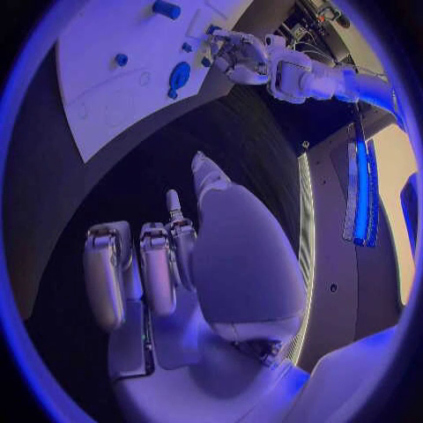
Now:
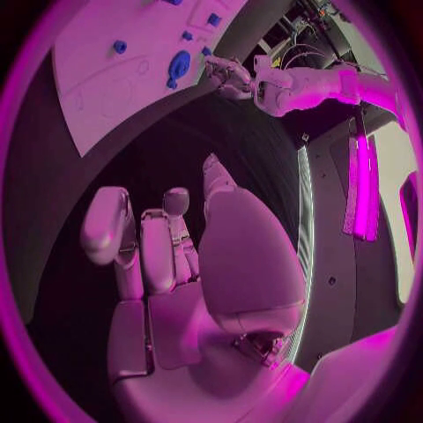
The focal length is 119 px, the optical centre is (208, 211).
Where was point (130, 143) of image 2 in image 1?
[132, 150]
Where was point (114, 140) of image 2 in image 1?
[116, 147]
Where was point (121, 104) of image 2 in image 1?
[123, 113]
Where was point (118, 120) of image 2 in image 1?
[120, 128]
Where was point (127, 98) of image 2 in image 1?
[129, 107]
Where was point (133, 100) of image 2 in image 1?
[135, 110]
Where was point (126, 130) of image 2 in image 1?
[128, 138]
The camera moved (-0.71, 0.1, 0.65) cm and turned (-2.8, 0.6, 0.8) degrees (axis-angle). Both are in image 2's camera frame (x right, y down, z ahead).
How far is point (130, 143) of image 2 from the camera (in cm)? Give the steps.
Same point in image 1: (132, 150)
Lens distortion: too large to triangulate
Estimated depth ≈ 27.8 cm
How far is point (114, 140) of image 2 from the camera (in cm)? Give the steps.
Same point in image 1: (116, 147)
Lens distortion: too large to triangulate
Estimated depth ≈ 21.1 cm
